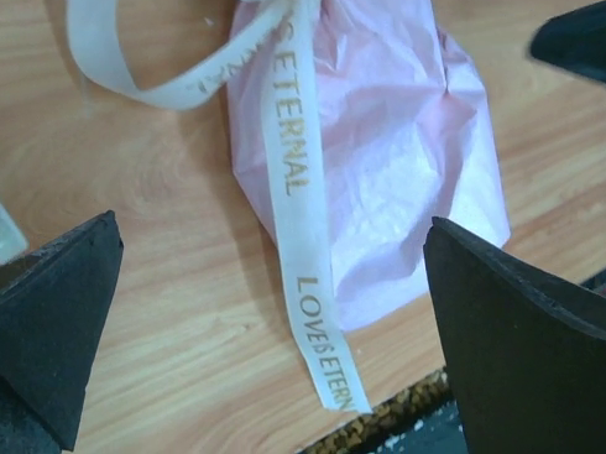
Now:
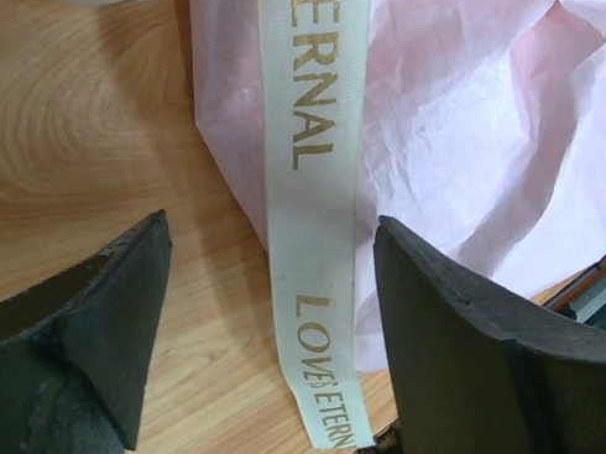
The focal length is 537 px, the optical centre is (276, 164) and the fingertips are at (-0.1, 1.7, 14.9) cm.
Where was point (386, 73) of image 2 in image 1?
[345, 138]
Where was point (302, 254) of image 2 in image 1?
[297, 251]
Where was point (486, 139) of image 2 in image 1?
[408, 175]
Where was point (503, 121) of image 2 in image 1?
[418, 164]
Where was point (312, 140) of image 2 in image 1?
[295, 177]
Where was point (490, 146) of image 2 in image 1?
[411, 180]
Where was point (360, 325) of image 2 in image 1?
[339, 297]
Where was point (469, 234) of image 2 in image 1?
[405, 236]
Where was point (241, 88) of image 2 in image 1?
[259, 152]
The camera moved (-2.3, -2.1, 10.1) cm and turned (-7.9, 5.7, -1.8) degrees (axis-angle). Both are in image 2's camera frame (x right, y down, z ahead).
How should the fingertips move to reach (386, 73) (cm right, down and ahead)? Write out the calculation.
Same point in image 1: (345, 138)
Lens distortion: small
With the camera's turn undone = (345, 138) rotated by (7.9, -5.7, 1.8) degrees = (294, 65)
Parallax in x = 294 - 386 = -92 px
Pixels from centre = 294 - 276 = 18 px
Depth = (focal length · move right - pixels from centre · move ahead) / parallax = (537 · (-2.3) - 18 · 10.1) / (-92) = (-1235.1 - 181.8) / (-92) = -1416.9 / (-92) = 15.4 cm
Right of the camera = (x - centre x) · depth / focal length = (386 - 276) · 15.4 / 537 = 3.2 cm
Down from the camera = (y - centre y) · depth / focal length = (73 - 164) · 15.4 / 537 = -2.6 cm
From the fingertips = (right, down, depth) - fingertips = (3.2, -2.6, 15.4) - (-0.1, 1.7, 14.9) = (3.3, -4.3, 0.5) cm
Between the fingers? no
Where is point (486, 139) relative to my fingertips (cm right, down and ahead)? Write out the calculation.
Same point in image 1: (408, 175)
Lens distortion: small
With the camera's turn undone = (408, 175) rotated by (7.9, -5.7, 1.8) degrees = (354, 104)
Parallax in x = 354 - 486 = -132 px
Pixels from centre = 354 - 276 = 78 px
Depth = (focal length · move right - pixels from centre · move ahead) / parallax = (537 · (-2.3) - 78 · 10.1) / (-132) = (-1235.1 - 787.8) / (-132) = -2022.9 / (-132) = 15.3 cm
Right of the camera = (x - centre x) · depth / focal length = (486 - 276) · 15.3 / 537 = 6.0 cm
Down from the camera = (y - centre y) · depth / focal length = (139 - 164) · 15.3 / 537 = -0.7 cm
From the fingertips = (right, down, depth) - fingertips = (6.0, -0.7, 15.3) - (-0.1, 1.7, 14.9) = (6.1, -2.4, 0.4) cm
Between the fingers? no
